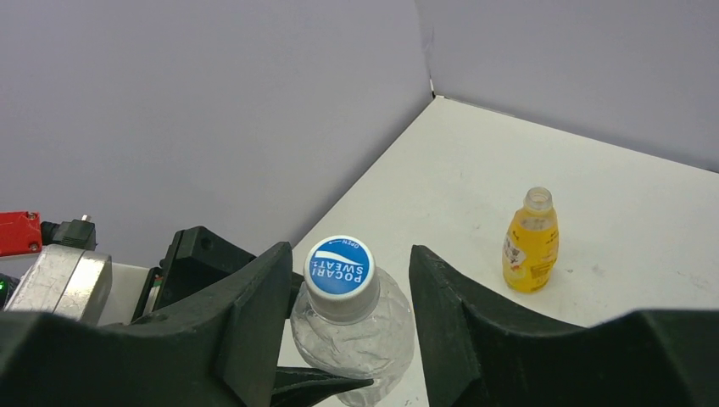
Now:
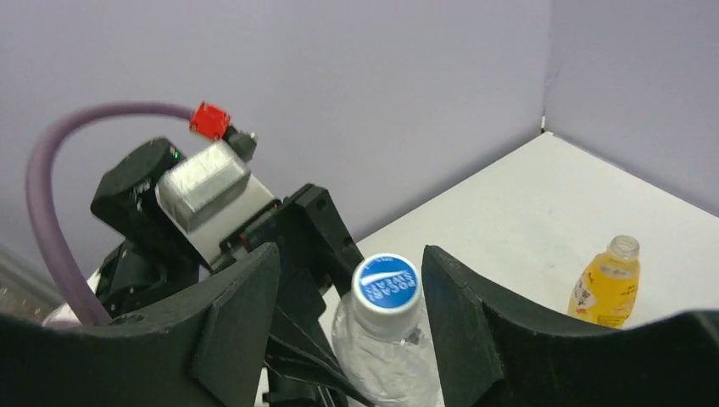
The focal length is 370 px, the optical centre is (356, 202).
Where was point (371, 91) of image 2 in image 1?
[249, 99]
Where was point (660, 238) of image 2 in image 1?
[561, 173]
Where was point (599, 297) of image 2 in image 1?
[527, 251]
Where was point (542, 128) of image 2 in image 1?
[432, 92]
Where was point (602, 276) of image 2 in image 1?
[525, 232]
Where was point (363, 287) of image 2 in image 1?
moved
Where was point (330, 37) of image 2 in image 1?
[180, 49]
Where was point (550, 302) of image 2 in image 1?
[484, 264]
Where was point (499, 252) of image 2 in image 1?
[426, 228]
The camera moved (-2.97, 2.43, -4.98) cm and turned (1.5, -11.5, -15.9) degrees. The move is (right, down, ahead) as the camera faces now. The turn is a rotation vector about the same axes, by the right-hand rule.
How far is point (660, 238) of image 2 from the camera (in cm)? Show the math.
Match in image 1: (561, 173)
Lens distortion: small
Corrected for the turn = (561, 173) rotated by (-1.5, 11.5, 15.9) degrees = (670, 256)
Disparity in y = 256 − 238 = 18 px
Pixels from centre = 256 − 202 = 54 px
Depth = (focal length × move down − pixels from centre × move ahead) ÷ disparity = (370 × 2.43 − 54 × (-4.98)) ÷ 18 = (899.1 − (-268.92)) ÷ 18 = 1168.02 ÷ 18 = 64.9 cm
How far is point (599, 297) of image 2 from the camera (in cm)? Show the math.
Match in image 1: (527, 251)
Lens distortion: small
Corrected for the turn = (527, 251) rotated by (-1.5, 11.5, 15.9) degrees = (603, 329)
Disparity in y = 329 − 297 = 32 px
Pixels from centre = 329 − 202 = 127 px
Depth = (focal length × move down − pixels from centre × move ahead) ÷ disparity = (370 × 2.43 − 127 × (-4.98)) ÷ 32 = (899.1 − (-632.46)) ÷ 32 = 1531.56 ÷ 32 = 47.9 cm
